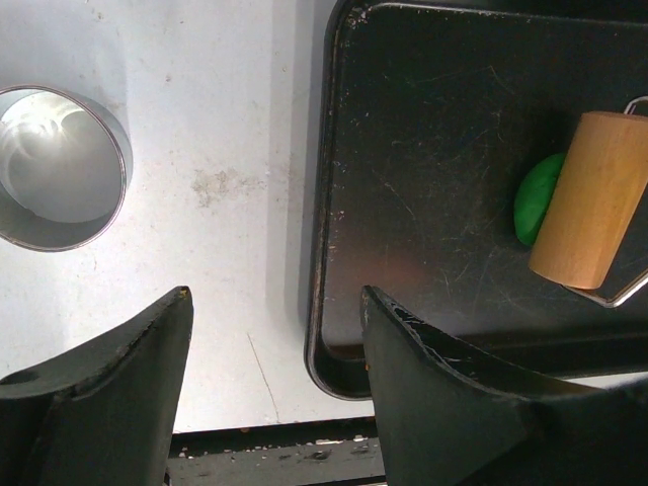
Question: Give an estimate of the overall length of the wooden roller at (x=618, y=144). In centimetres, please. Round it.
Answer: 9 centimetres

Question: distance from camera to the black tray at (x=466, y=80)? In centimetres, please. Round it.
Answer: 24 centimetres

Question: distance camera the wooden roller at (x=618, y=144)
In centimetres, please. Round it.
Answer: 22 centimetres

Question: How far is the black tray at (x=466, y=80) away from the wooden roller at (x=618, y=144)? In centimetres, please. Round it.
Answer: 8 centimetres

